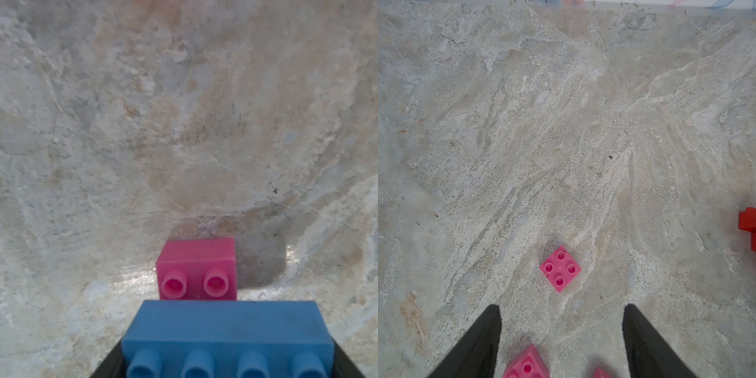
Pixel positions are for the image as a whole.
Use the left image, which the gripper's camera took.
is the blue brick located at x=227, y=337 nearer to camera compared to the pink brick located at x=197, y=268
yes
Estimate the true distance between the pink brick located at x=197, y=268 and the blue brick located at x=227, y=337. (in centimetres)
2.9 cm
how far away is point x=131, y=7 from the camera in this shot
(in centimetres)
10.4 cm
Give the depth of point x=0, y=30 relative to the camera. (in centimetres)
11.4 cm
